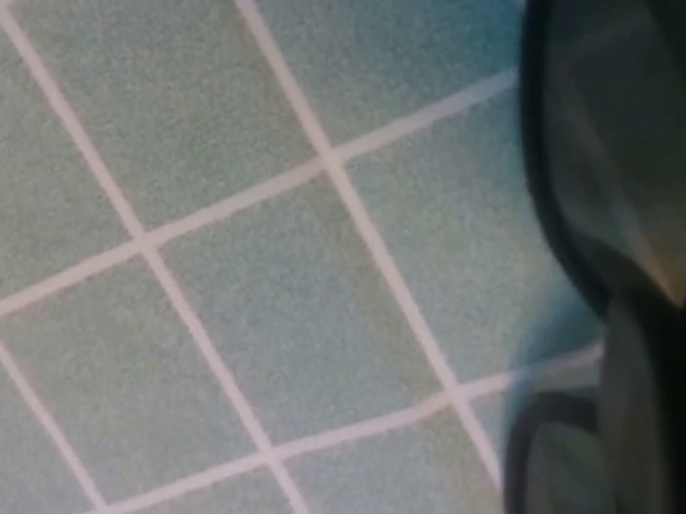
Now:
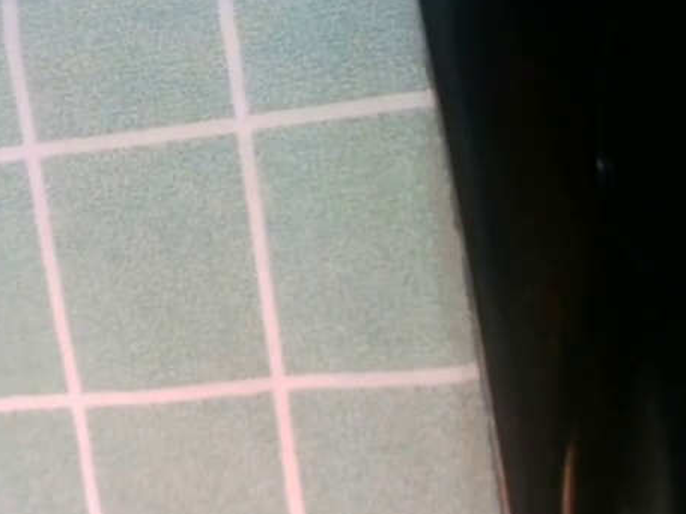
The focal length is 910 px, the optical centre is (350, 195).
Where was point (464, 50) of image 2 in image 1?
out of view
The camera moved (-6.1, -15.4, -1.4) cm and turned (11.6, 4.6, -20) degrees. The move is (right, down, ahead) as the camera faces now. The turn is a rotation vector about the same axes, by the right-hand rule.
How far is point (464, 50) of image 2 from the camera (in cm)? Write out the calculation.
Match in image 1: out of view, so can't triangulate
Estimated depth ≈ 13.4 cm
